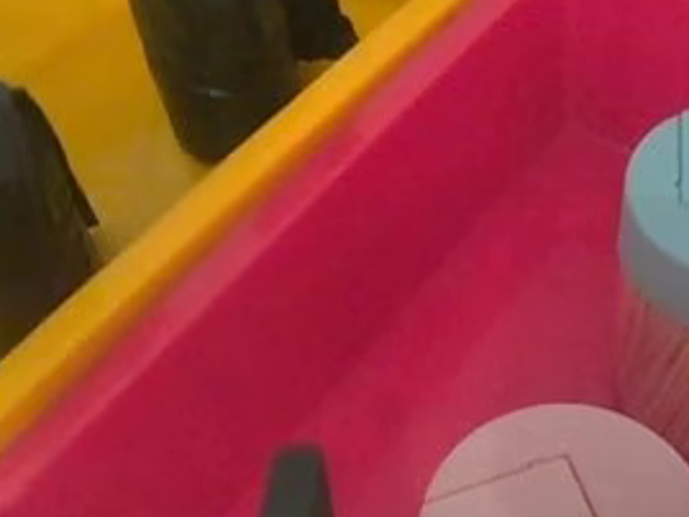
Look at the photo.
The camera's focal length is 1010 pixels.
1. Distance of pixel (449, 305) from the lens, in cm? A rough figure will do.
Approximately 29 cm.
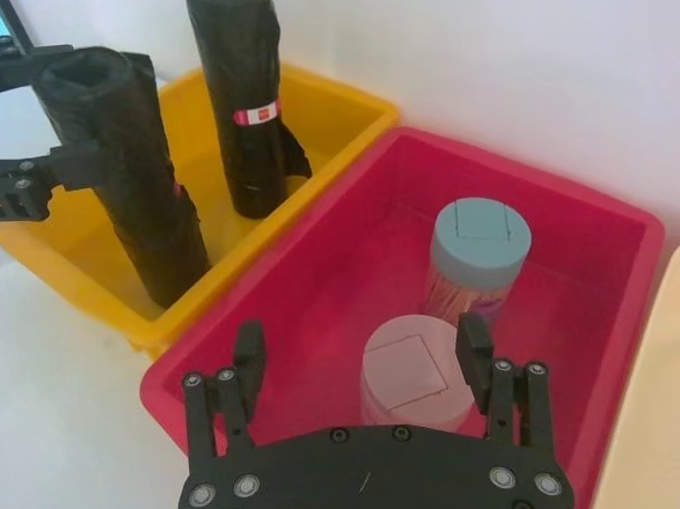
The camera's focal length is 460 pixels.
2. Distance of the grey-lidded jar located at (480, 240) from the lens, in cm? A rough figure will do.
Approximately 23 cm.
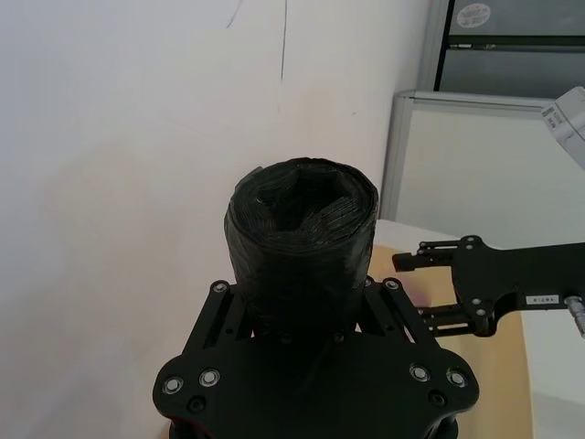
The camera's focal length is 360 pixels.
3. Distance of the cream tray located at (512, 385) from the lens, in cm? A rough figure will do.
Approximately 33 cm.
